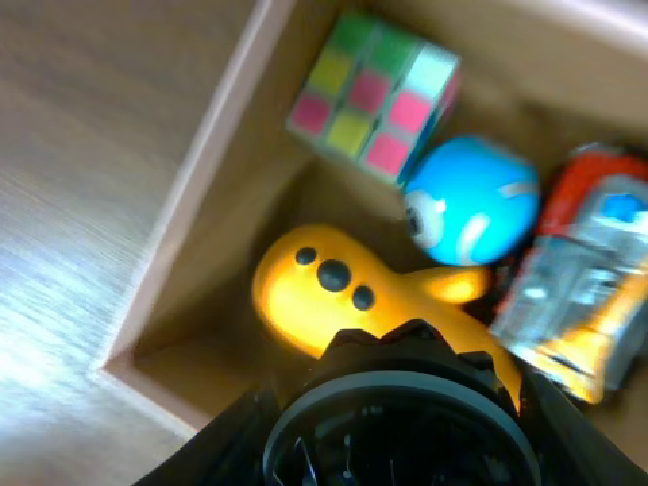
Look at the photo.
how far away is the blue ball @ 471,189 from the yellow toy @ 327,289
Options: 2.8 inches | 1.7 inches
2.8 inches
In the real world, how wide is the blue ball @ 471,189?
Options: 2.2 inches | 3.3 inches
2.2 inches
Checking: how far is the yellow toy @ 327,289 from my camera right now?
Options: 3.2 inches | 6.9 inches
6.9 inches
